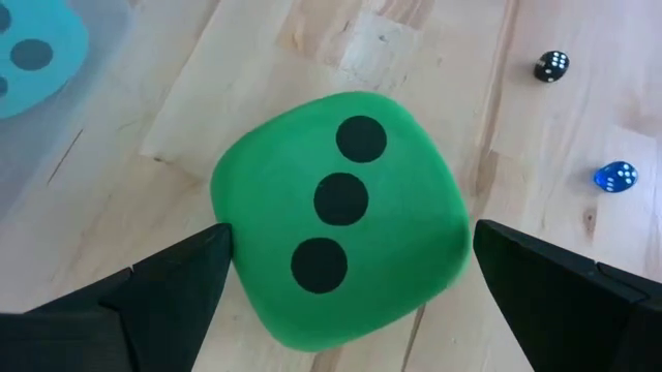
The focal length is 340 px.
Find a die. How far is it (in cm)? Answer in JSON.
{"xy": [341, 216], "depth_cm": 10.7}
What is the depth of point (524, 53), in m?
0.221
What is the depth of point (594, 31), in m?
0.230
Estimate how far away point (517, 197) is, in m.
0.197
